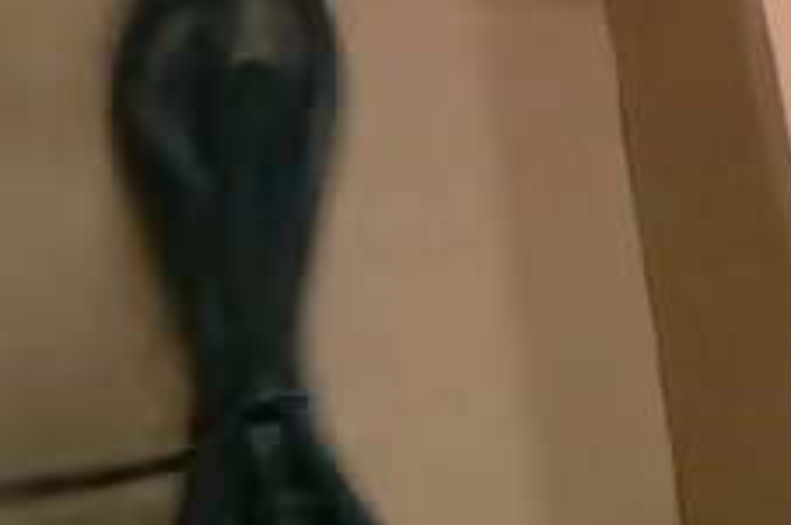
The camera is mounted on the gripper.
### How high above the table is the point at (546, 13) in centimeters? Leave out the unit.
0.0

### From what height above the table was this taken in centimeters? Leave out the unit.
25.9

